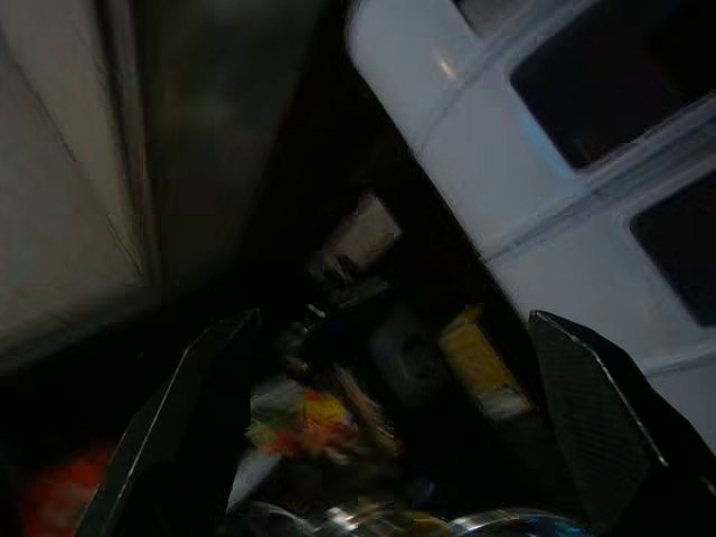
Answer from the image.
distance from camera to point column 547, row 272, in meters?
approx. 0.300m
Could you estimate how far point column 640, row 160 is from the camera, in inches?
approx. 10.0in
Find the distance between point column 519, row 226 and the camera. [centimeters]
approx. 30.2cm
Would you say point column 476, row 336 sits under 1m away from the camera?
yes
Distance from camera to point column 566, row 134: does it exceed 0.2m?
yes
